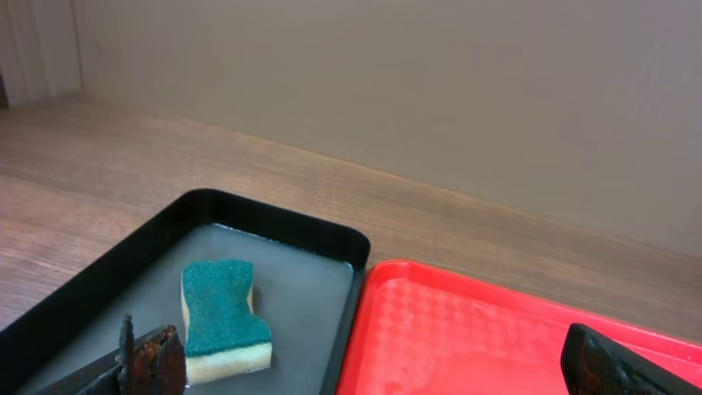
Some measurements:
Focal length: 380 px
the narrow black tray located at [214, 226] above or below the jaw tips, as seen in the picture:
Above
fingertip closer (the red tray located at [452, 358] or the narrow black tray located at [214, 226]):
The red tray
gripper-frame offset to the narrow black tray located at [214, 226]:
Left: 16.4 cm, down: 11.3 cm, forward: 27.1 cm
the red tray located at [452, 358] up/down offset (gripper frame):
Down: 17.8 cm
